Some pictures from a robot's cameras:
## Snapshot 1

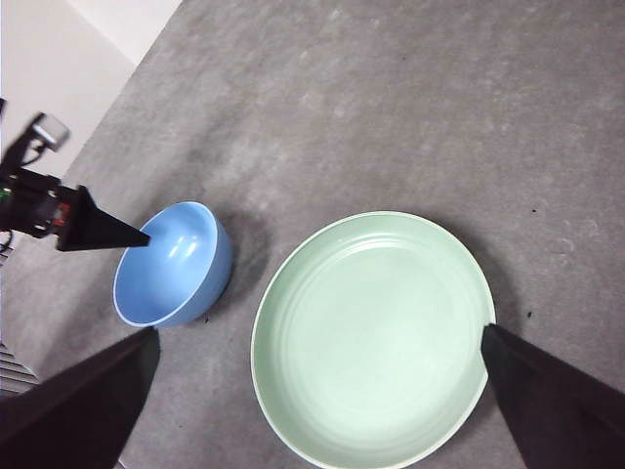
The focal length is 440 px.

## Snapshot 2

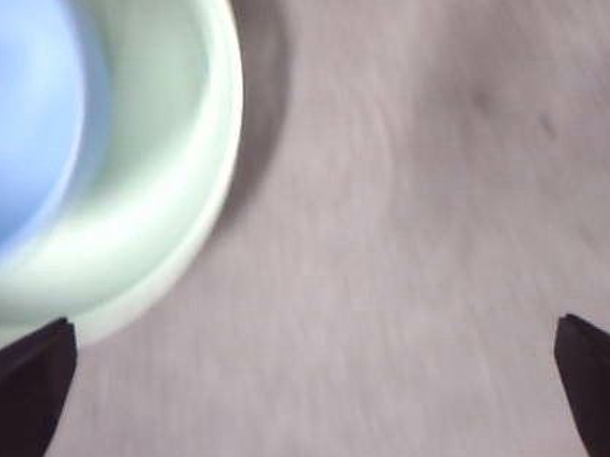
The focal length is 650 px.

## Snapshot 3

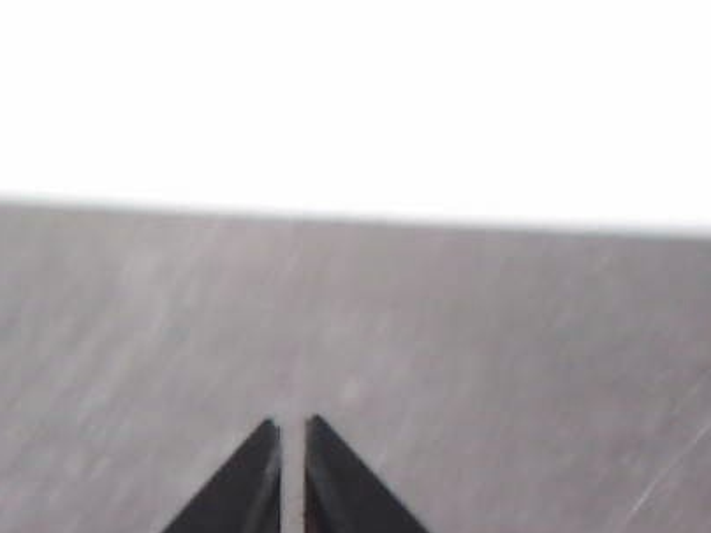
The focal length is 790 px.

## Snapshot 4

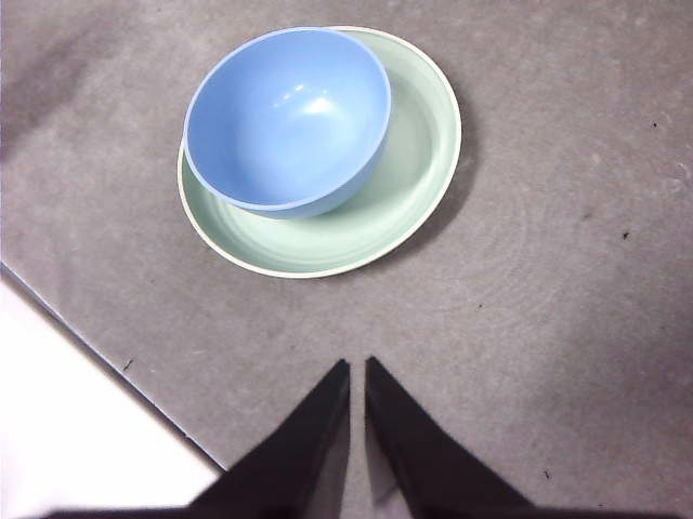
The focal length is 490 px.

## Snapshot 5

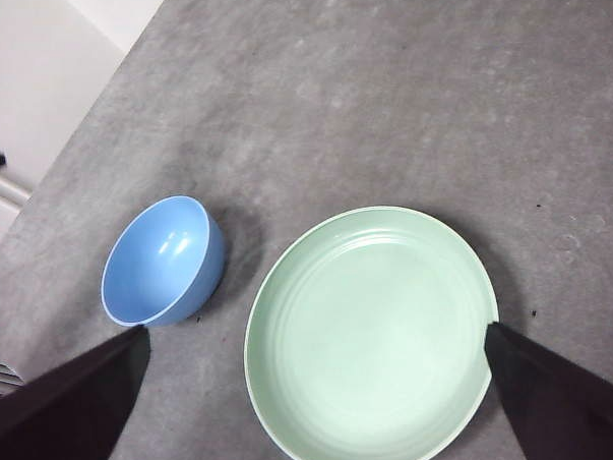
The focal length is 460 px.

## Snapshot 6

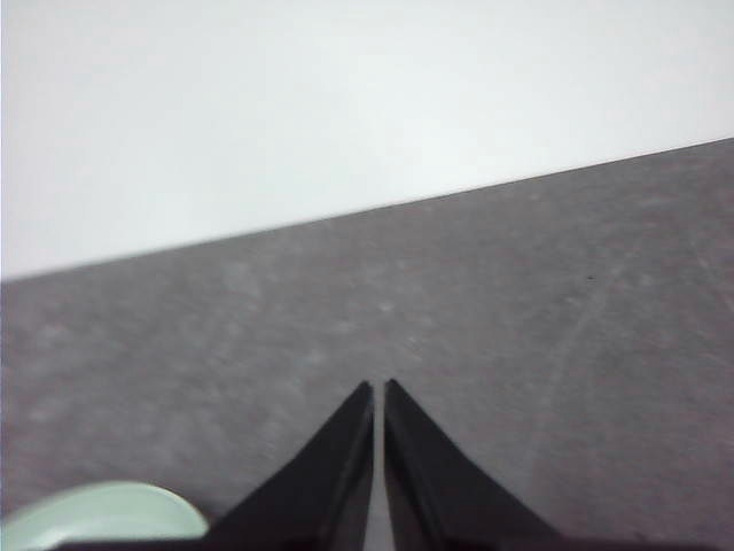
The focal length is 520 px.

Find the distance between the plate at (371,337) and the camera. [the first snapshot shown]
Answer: Roughly 35.1 cm from the viewpoint.
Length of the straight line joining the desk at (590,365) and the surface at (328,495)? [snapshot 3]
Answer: Close to 49.1 cm.
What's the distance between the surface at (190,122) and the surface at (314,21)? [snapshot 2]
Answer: Roughly 6.2 cm in a straight line.
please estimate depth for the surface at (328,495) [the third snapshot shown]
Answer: It's 9.6 cm away.
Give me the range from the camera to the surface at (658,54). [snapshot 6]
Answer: Depth: 65.0 cm.
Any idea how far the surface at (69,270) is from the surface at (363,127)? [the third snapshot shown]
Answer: Close to 29.0 cm.
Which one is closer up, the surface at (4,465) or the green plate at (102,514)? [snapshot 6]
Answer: Closer: the green plate at (102,514)
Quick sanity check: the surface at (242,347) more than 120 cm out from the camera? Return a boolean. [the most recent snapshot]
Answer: False
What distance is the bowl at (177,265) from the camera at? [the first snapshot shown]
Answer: 49.9 cm from the camera.
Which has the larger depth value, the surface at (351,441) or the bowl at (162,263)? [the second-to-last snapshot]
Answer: That's the bowl at (162,263).
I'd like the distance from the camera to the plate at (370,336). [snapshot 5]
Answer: Its depth is about 35.2 cm.
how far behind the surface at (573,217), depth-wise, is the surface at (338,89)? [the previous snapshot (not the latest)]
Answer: Estimated 19.2 cm.
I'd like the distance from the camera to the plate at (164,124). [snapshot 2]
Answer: Approximately 25.8 cm.
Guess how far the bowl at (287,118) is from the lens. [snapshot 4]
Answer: It's 36.2 cm away.
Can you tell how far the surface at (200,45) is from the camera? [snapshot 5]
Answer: About 72.6 cm from the camera.
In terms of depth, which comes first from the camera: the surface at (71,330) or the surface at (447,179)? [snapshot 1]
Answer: The surface at (447,179) is closer.
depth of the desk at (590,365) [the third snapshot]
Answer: 55.7 cm or so.
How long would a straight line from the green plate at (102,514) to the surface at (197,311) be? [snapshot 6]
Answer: Just about 28.1 cm.
